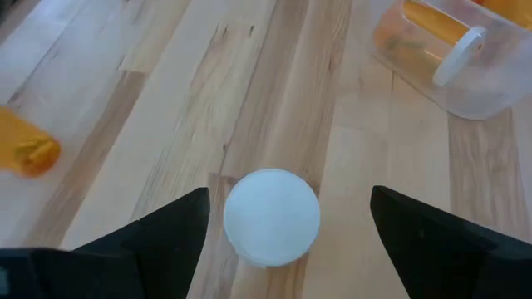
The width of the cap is 4 cm.
